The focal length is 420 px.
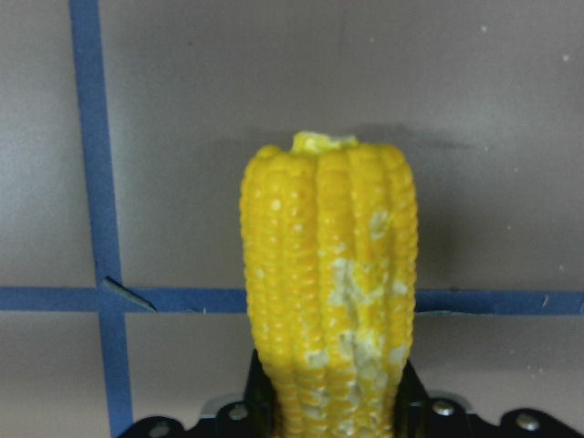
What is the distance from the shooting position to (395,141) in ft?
0.488

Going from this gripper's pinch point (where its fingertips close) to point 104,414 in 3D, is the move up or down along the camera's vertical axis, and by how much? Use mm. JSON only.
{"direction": "down", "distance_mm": 22}

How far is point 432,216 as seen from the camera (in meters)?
0.155

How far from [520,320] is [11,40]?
20.9cm

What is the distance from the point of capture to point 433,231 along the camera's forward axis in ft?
0.511

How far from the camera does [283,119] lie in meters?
0.147

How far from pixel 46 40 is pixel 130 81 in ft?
0.101

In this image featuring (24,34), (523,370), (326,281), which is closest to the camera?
(326,281)

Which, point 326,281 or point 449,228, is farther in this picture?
point 449,228

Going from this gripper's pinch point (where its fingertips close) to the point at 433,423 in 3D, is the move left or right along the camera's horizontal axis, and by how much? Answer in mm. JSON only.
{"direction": "right", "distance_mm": 22}

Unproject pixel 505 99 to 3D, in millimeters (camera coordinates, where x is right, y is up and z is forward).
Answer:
(72, 42, 145)

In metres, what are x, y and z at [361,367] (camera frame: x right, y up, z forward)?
(0.018, -0.040, 0.116)

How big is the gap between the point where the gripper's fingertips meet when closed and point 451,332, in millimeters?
51

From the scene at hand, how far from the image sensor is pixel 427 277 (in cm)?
16.0

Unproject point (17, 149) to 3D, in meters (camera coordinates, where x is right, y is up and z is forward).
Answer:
(-0.098, 0.025, 0.149)

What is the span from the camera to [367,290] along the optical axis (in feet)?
0.360

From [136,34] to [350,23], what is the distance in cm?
7.1

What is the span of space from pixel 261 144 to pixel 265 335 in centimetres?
6.6

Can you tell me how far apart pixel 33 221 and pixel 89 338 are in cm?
5.0

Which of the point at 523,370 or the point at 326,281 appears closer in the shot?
the point at 326,281

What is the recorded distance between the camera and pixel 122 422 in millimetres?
174

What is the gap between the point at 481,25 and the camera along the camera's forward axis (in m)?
0.140

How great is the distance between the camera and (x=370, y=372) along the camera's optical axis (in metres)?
0.116

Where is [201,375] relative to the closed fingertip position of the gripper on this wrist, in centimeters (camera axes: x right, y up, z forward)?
(-5.0, -0.4, 0.9)

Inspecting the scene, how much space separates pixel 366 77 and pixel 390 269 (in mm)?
69

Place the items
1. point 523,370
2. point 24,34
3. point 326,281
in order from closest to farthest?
1. point 326,281
2. point 24,34
3. point 523,370

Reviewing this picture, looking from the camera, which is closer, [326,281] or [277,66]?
[326,281]
